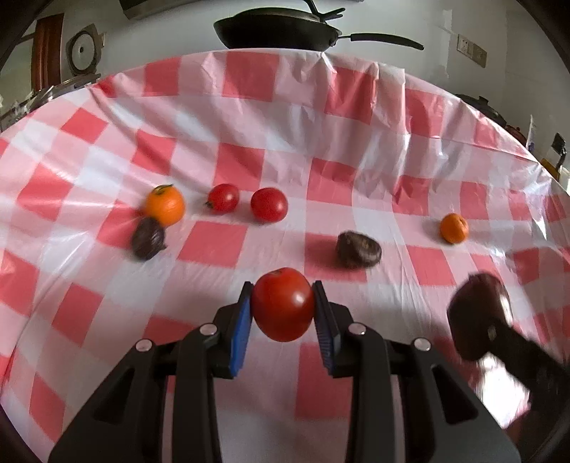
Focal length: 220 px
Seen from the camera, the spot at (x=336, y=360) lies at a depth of 68 mm.
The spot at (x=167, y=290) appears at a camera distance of 154 mm.
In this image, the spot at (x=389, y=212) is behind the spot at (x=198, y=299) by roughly 102 mm.
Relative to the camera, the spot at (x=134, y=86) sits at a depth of 181 mm.
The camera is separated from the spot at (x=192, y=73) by 178 mm.
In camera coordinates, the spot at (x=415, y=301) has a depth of 160 mm.
